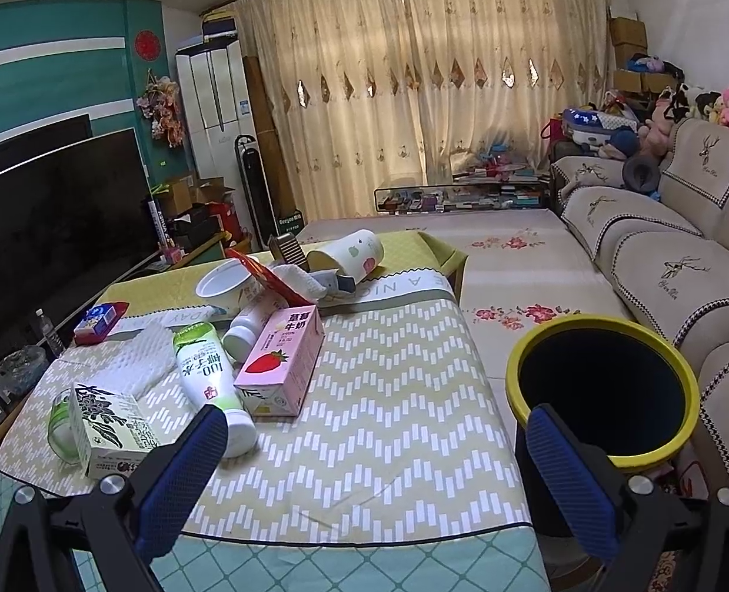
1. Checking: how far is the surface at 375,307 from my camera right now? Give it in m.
0.43 m or so.
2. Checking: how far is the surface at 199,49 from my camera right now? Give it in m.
2.08 m or so.
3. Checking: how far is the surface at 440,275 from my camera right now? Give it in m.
0.47 m or so.
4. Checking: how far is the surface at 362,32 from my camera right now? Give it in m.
2.33 m or so.
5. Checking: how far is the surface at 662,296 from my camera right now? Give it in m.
0.83 m or so.
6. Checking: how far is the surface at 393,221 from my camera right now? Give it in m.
2.51 m or so.
